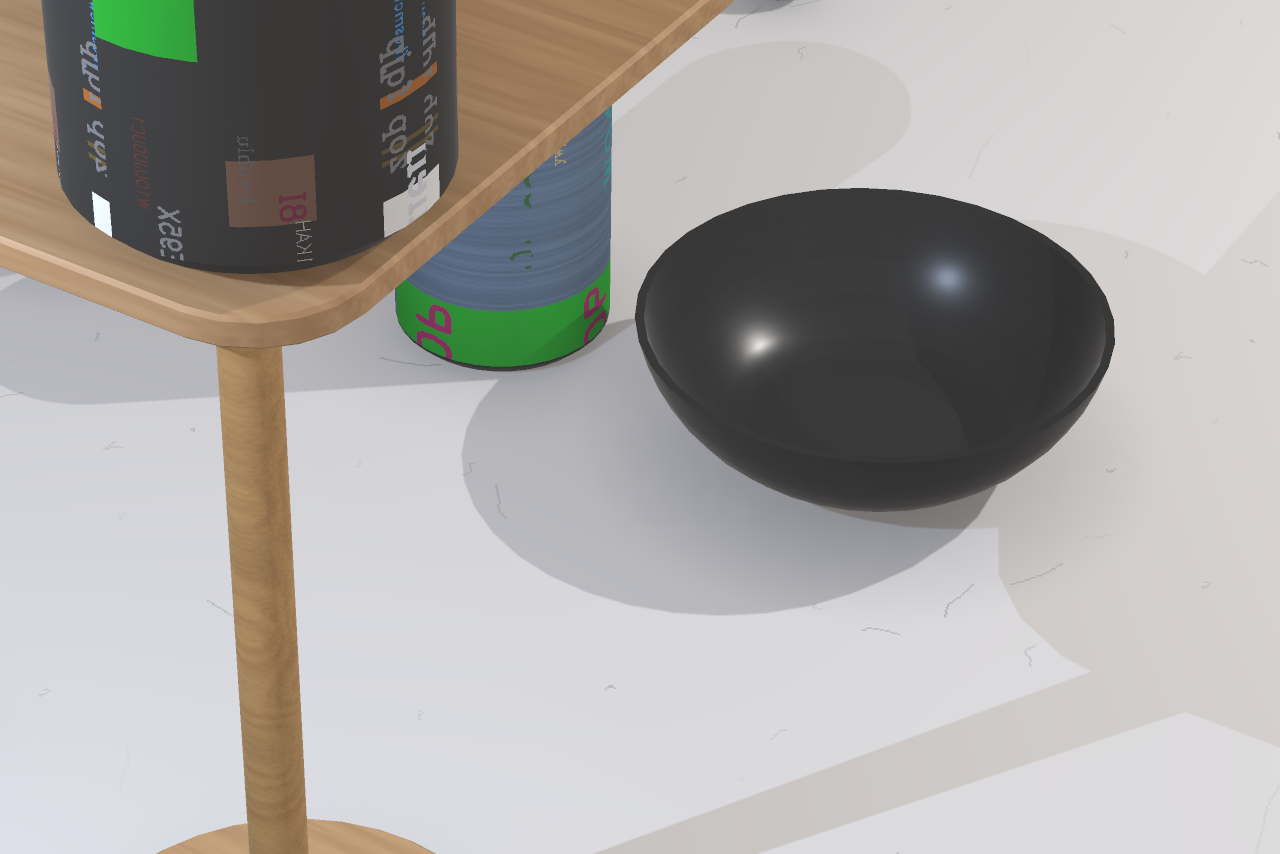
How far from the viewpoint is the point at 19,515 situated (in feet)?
3.963

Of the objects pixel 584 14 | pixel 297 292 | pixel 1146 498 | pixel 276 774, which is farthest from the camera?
pixel 1146 498

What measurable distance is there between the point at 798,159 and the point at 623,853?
37.9 cm

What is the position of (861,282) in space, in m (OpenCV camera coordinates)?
(0.076, -0.049, 1.283)

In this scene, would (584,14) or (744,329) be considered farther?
(744,329)

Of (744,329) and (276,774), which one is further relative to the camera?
(744,329)

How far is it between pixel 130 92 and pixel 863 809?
0.434 metres

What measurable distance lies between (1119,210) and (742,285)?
6.62 inches

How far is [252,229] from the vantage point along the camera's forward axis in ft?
2.478

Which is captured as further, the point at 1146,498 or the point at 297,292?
the point at 1146,498

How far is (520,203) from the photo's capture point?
123.1cm

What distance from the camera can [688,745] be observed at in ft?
3.684

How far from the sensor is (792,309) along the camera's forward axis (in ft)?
4.193

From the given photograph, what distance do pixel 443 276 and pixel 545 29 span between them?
408 millimetres

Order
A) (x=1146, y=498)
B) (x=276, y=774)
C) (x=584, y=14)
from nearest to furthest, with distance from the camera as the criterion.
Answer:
(x=584, y=14)
(x=276, y=774)
(x=1146, y=498)

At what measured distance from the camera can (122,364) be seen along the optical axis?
1.276 meters

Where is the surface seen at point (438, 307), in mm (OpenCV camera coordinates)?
(-68, -40, 1262)

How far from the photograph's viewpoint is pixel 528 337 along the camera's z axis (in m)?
1.263

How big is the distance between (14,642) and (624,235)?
29.6 cm

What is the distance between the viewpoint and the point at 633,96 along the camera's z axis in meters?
1.419

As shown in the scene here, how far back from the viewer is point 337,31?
0.734 m

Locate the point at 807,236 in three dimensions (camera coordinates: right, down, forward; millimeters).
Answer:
(57, -65, 1280)

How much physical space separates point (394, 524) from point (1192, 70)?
0.409m
